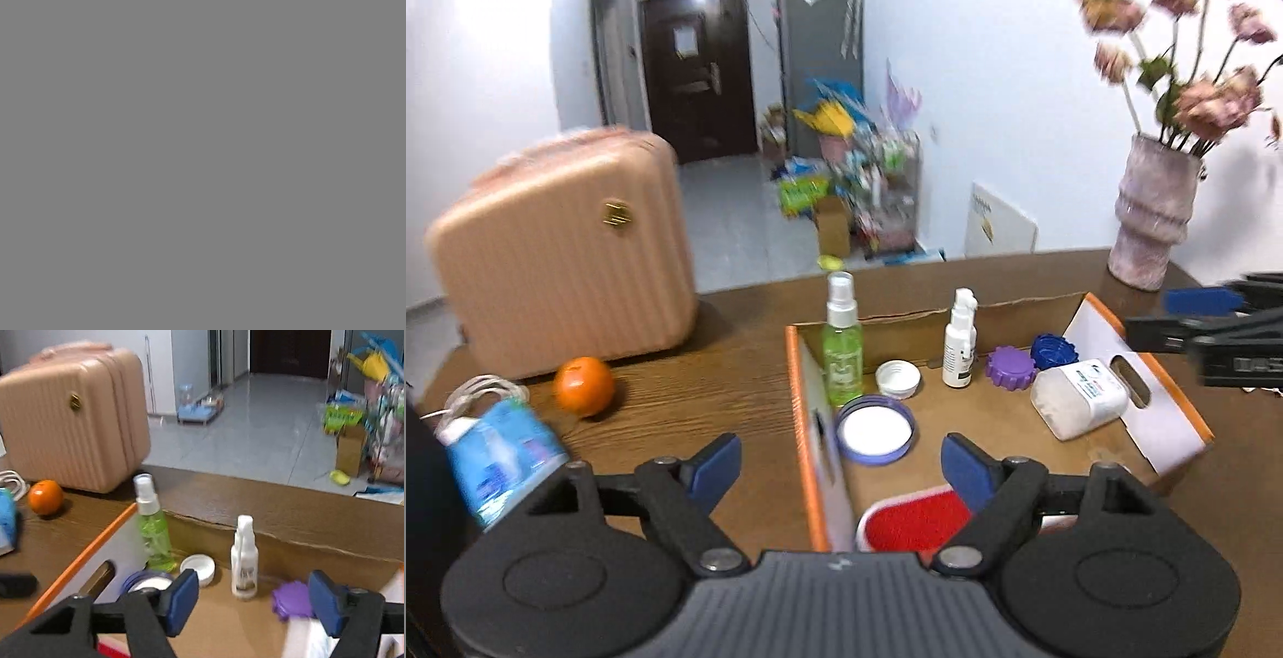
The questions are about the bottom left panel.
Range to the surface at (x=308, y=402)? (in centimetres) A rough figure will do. About 323 cm.
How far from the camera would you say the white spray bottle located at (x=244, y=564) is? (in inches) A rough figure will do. The depth is 12 in.
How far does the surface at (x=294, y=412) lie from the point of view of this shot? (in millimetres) The surface at (x=294, y=412) sits about 2960 mm away.
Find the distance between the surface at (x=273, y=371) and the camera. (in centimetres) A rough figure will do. Approximately 427 cm.
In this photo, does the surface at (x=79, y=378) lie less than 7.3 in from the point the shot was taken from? No.
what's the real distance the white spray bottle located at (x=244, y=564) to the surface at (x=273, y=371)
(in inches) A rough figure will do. Around 177 in, point to point.
